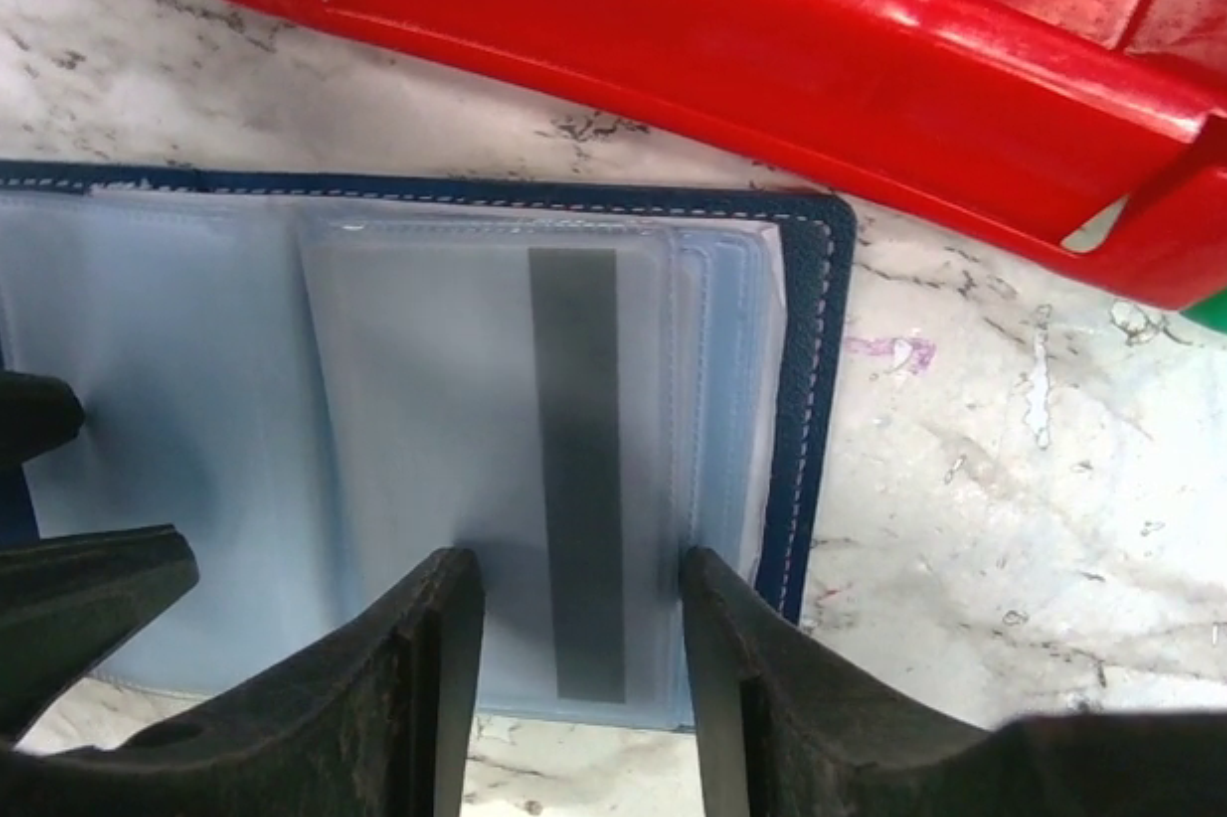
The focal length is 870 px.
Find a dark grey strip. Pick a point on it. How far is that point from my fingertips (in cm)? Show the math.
Where the fingertips would meet: at (579, 568), depth: about 14.9 cm
Dark grey strip: at (571, 273), depth: about 13.1 cm
Forward = object depth - fingertip depth = 13.1 - 14.9 = -1.8 cm
Right of the fingertips: about 0.0 cm
Down from the fingertips: about -4.7 cm
Straight-line distance = sqrt(forward^2 + right^2 + down^2) = sqrt((-1.8)^2 + 0.0^2 + (-4.7)^2) = 5.0 cm
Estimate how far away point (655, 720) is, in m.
0.17
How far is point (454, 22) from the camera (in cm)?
9.2
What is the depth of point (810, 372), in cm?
13.9
